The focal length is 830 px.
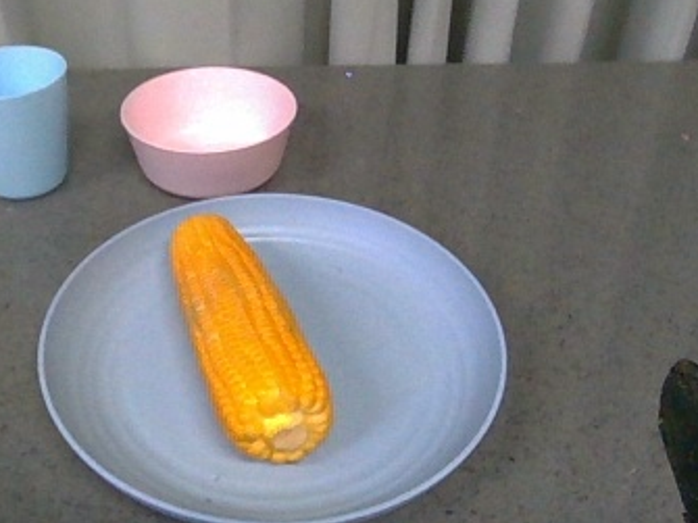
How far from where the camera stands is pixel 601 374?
44.2 centimetres

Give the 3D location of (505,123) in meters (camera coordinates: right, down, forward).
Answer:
(0.119, -0.107, 0.653)

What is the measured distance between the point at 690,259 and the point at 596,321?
0.094 meters

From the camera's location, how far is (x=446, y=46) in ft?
2.436

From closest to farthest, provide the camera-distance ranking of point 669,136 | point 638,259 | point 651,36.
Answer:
1. point 638,259
2. point 669,136
3. point 651,36

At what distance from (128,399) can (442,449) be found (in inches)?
5.80

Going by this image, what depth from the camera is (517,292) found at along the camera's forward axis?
1.610ft

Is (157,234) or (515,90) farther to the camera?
(515,90)

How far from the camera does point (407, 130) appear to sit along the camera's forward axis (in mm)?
635

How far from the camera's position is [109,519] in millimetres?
350

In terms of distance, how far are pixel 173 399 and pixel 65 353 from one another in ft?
0.187

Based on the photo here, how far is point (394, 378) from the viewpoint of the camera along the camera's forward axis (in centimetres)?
41.9

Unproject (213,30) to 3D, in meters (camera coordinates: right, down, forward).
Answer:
(-0.114, -0.195, 0.681)

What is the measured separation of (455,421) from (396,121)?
0.314 meters

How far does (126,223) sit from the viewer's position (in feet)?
1.697

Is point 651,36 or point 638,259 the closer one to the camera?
point 638,259

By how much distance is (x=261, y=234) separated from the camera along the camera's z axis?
492 mm

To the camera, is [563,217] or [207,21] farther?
[207,21]

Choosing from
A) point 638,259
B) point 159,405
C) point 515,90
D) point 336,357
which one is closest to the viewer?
point 159,405

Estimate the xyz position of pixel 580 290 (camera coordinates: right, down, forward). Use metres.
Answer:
(0.130, 0.016, 0.495)

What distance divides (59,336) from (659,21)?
0.588 m

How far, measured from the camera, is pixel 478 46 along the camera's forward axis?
731mm

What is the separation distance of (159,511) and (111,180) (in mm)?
271
